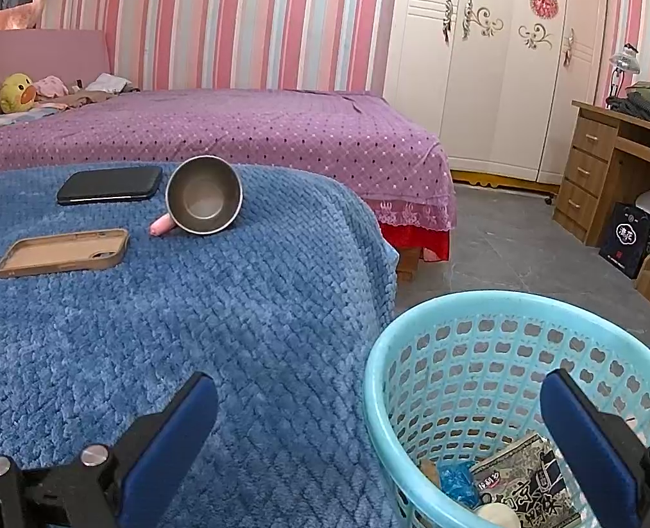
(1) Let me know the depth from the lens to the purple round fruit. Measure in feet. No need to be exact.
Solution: Not in the image
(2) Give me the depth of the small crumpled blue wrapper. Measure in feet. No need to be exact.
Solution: 1
